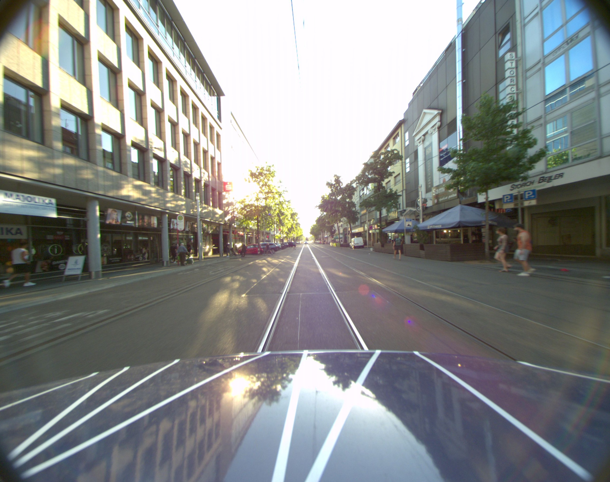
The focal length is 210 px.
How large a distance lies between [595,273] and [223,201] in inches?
1077

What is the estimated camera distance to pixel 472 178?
9563mm

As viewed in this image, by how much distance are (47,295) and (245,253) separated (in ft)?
57.0

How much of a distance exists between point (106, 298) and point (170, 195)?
10.1 metres

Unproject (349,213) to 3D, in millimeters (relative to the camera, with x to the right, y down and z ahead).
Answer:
(7852, -5374, 39035)

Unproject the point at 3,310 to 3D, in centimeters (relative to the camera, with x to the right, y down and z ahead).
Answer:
(-783, 174, 554)

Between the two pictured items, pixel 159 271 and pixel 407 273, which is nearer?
pixel 407 273

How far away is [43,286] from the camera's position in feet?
30.3

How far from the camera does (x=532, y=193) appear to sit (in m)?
9.49

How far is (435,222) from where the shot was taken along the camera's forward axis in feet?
46.4

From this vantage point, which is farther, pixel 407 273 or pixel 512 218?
pixel 512 218

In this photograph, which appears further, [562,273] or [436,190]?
[436,190]

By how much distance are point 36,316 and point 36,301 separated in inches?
59.5

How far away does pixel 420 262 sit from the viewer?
13.8 meters

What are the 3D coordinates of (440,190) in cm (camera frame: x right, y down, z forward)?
(1061, -418, 1690)

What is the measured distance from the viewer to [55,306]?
6456mm

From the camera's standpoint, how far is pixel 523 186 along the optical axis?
10.4 metres

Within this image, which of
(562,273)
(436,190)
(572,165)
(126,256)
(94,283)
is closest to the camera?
(562,273)

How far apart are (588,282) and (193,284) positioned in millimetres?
13914

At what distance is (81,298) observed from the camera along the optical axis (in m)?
7.22

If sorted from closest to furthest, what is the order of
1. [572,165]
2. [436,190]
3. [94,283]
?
1. [94,283]
2. [572,165]
3. [436,190]

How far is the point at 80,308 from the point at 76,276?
5350mm

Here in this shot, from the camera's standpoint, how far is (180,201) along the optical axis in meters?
16.5
